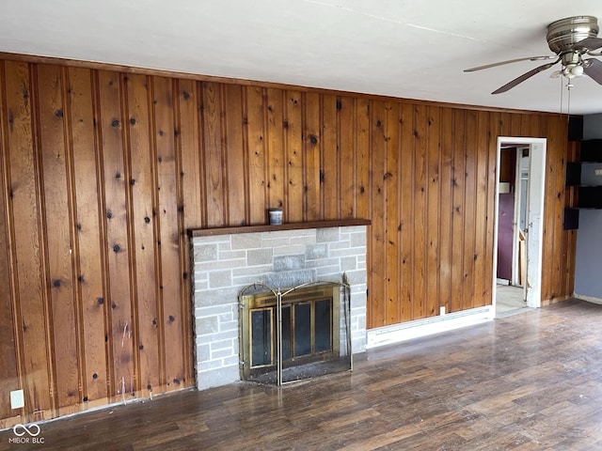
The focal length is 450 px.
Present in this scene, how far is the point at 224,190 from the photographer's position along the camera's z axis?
3.58 metres

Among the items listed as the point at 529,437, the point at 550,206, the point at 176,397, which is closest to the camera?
the point at 529,437

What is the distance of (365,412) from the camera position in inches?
124

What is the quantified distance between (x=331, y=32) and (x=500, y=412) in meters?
2.73

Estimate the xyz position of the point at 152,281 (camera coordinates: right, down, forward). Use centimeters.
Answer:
(-110, 42, 337)

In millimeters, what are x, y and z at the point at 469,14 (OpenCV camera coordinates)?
(818, -1024, 2189)

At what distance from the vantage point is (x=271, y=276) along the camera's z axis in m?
3.74

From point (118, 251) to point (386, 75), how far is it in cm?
237

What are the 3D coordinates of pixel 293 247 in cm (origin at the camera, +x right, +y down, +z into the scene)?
(-6, 19, 383)

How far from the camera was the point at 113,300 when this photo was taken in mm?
3236

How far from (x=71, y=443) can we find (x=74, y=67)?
242 centimetres

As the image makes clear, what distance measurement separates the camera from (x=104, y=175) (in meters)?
3.15

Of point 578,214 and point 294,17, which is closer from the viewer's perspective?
point 294,17

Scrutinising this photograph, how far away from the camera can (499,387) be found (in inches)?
138

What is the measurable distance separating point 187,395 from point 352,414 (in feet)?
4.15

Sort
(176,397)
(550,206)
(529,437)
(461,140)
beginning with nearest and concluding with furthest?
(529,437)
(176,397)
(461,140)
(550,206)

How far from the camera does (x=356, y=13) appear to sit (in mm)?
2182

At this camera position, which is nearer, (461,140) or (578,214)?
(461,140)

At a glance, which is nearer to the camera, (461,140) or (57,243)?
(57,243)

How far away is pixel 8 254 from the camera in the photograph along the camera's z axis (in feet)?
9.51

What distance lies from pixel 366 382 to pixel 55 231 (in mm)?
2566

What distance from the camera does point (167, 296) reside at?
3430 millimetres

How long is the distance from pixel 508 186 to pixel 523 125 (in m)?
1.74
